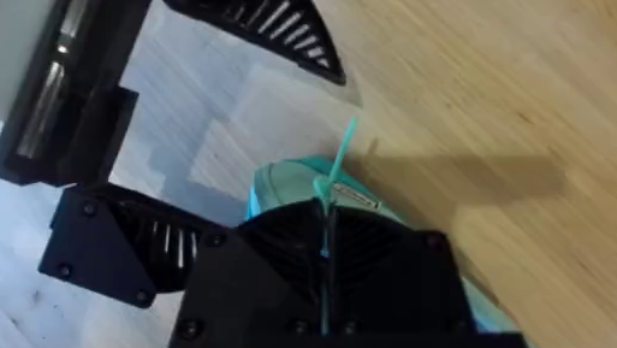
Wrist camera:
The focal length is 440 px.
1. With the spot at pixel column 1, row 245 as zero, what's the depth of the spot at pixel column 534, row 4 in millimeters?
-49 mm
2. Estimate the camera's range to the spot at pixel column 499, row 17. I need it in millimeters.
299 mm
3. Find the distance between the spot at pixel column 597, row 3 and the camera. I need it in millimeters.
291 mm
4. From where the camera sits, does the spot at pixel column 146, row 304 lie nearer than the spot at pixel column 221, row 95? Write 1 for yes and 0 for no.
1
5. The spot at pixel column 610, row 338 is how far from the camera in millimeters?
281 mm
